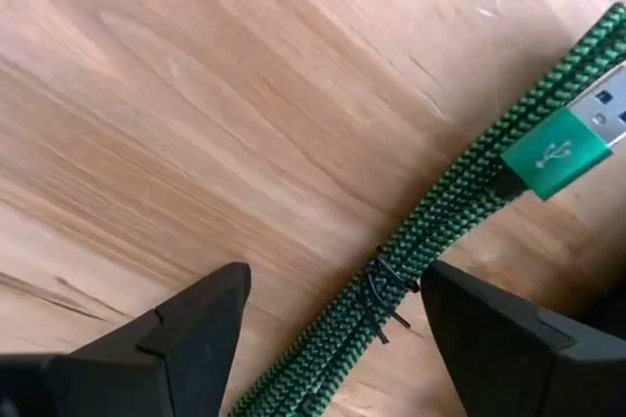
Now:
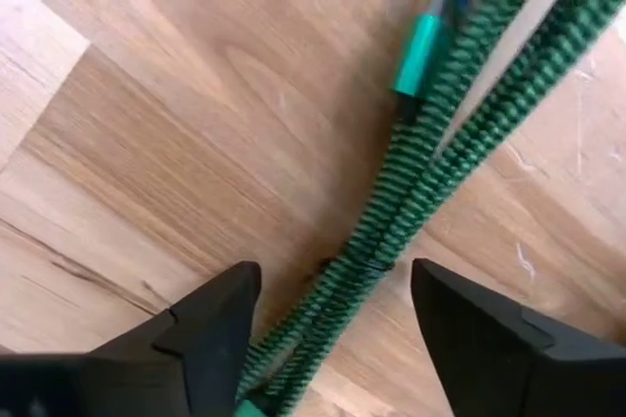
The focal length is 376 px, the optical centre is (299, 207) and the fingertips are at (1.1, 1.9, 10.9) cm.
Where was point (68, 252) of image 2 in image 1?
out of view
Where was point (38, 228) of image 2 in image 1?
out of view
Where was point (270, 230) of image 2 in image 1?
[186, 209]
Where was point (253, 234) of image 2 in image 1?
[169, 214]
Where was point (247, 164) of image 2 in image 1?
[146, 139]
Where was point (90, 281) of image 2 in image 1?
out of view
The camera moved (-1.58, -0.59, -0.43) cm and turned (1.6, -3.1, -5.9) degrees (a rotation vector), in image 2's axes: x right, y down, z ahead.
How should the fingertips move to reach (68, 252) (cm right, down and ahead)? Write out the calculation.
Same point in image 1: out of view, so can't triangulate
Estimated depth ≈ 9.7 cm
Right of the camera = (x − centre x) × depth / focal length = (68 − 299) × 9.7 / 376 = -6.0 cm
Down from the camera = (y − centre y) × depth / focal length = (252 − 207) × 9.7 / 376 = 1.2 cm
Offset = (right, down, depth) − fingertips = (-6.0, 1.2, 9.7) − (1.1, 1.9, 10.9) = (-7.1, -0.7, -1.2) cm
Between the fingers? no
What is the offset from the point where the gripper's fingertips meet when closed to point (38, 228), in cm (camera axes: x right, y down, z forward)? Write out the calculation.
Same point in image 1: out of view, so can't triangulate
Estimated depth ≈ 9.4 cm
Right of the camera = (x − centre x) × depth / focal length = (38 − 299) × 9.4 / 376 = -6.5 cm
Down from the camera = (y − centre y) × depth / focal length = (228 − 207) × 9.4 / 376 = 0.5 cm
Offset = (right, down, depth) − fingertips = (-6.5, 0.5, 9.4) − (1.1, 1.9, 10.9) = (-7.6, -1.4, -1.5) cm
Between the fingers? no
